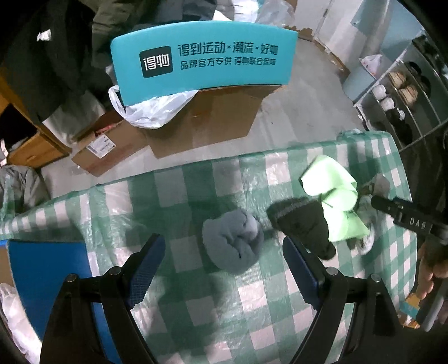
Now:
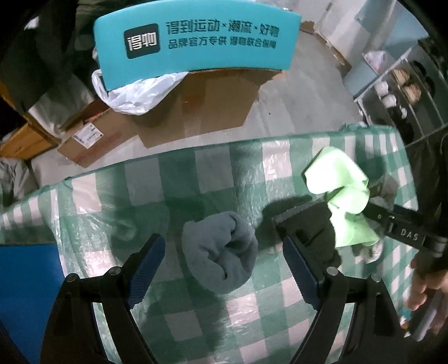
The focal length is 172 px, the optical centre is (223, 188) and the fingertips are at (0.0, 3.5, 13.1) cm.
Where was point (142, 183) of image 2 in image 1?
[169, 188]
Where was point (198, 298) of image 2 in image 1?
[215, 284]
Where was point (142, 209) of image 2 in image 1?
[169, 210]
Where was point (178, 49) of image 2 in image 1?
[189, 69]
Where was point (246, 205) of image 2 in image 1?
[253, 206]
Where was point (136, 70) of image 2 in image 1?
[151, 89]
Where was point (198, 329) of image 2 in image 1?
[214, 314]
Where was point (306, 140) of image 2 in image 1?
[302, 150]
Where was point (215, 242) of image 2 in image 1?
[231, 232]
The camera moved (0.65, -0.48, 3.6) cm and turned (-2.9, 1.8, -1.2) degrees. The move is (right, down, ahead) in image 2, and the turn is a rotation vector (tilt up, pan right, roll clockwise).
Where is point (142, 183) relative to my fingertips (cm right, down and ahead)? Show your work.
Same point in image 1: (169, 188)
Lens distortion: too large to triangulate
Estimated depth ≈ 12.7 cm
Right of the camera ≈ -6.4 cm
Down from the camera ≈ -0.4 cm
Offset = (right, down, depth) - fingertips = (-6.4, -0.4, 12.7) - (0.0, 3.5, 13.1) = (-6.4, -3.9, -0.4) cm
Would the fingertips close on that exact spot? no
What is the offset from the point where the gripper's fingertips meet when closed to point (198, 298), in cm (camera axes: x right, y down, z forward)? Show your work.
Same point in image 1: (215, 284)
Lens distortion: too large to triangulate
Estimated depth ≈ 13.0 cm
Right of the camera ≈ -2.2 cm
Down from the camera ≈ 9.8 cm
Offset = (right, down, depth) - fingertips = (-2.2, 9.8, 13.0) - (0.0, 3.5, 13.1) = (-2.2, 6.3, -0.1) cm
Would the fingertips close on that exact spot? no
